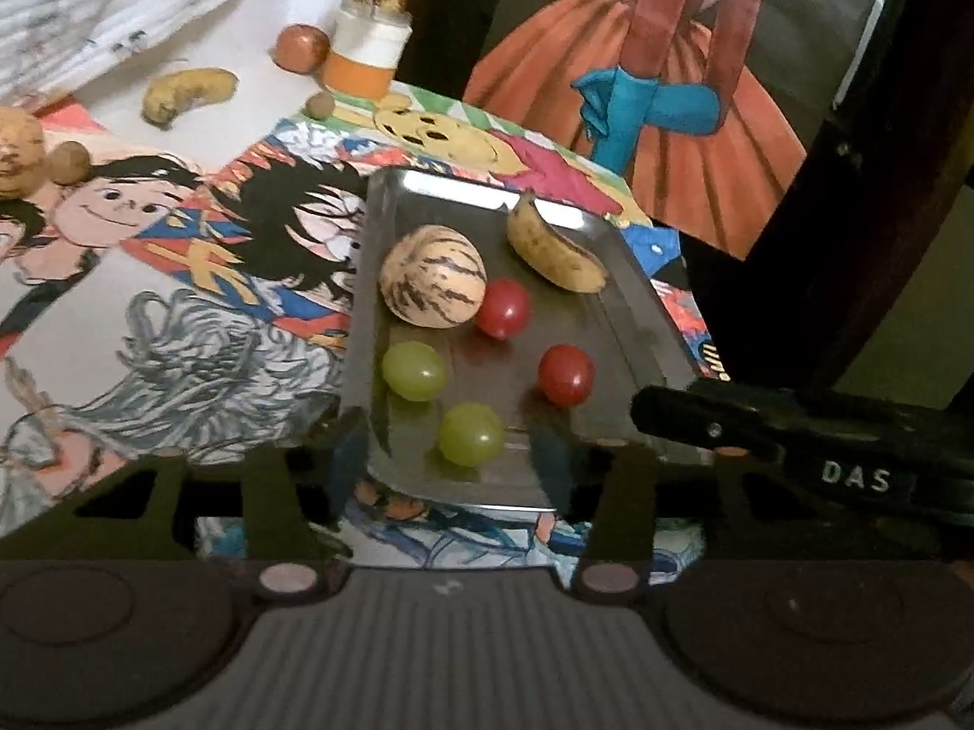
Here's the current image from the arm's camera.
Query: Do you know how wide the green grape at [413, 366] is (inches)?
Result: 1.1 in
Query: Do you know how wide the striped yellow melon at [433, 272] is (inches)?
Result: 2.0 in
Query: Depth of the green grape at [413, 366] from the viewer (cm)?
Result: 23.0 cm
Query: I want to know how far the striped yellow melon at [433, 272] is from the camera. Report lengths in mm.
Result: 257 mm
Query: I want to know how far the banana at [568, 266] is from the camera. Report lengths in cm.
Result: 34.7 cm
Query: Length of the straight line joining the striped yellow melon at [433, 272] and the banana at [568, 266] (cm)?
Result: 12.3 cm
